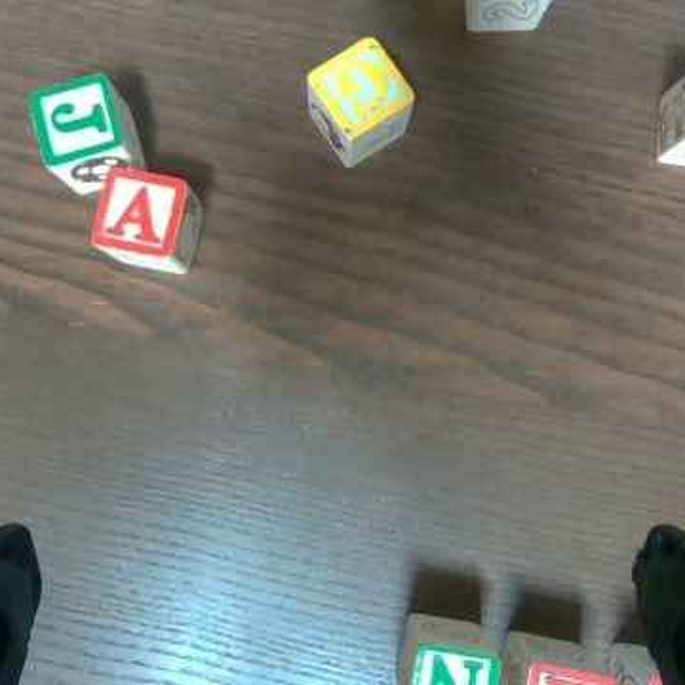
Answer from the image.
If you stood in front of the camera, facing it, which way, right or left, would you turn your head to look straight at the red-bordered cube at (151,215)? Answer: right
Is the green-R wooden cube at (80,111) more or less of a hazard to an arm working on the right side of the view than to one on the left? Answer: less
